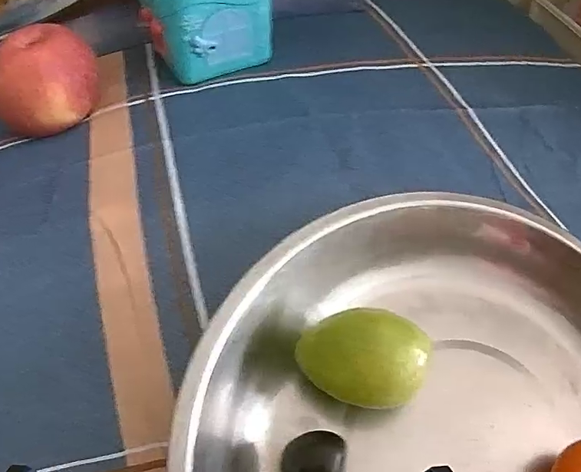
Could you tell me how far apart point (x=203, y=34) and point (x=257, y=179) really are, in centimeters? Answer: Somewhere around 11.4 cm.
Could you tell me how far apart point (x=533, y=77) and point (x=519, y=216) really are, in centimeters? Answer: Somewhere around 20.8 cm.
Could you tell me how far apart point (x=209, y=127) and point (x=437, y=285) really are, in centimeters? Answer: Somewhere around 15.8 cm.
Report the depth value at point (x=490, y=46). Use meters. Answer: 0.368 m, roughly.
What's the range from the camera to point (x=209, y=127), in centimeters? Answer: 27.8 cm, roughly.
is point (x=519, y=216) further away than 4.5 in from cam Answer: yes
